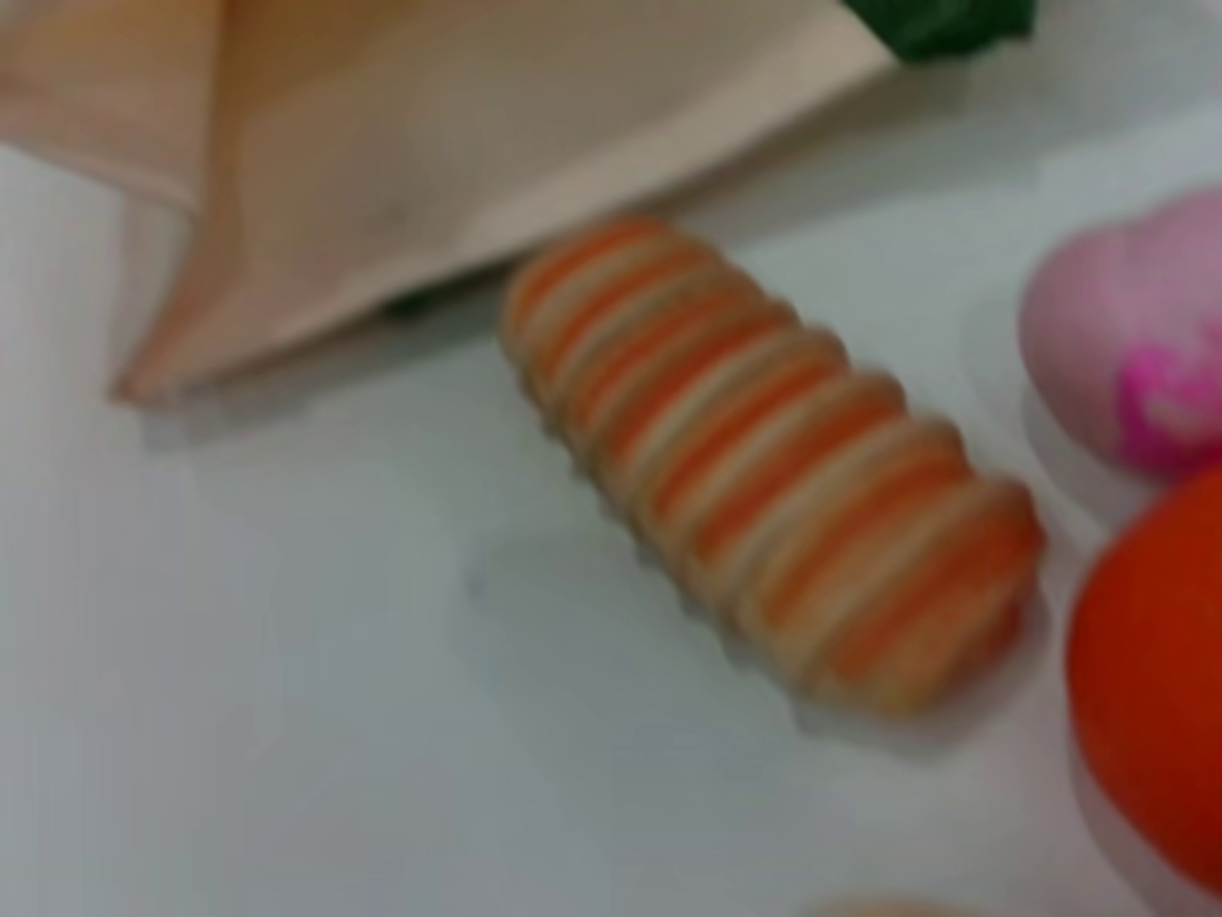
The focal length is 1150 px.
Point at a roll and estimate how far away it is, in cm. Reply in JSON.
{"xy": [764, 516], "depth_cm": 23.0}
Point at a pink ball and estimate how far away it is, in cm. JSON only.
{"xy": [1127, 362], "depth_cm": 22.9}
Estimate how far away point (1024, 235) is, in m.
0.308
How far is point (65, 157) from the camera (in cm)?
25.5
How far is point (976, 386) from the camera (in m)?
0.282
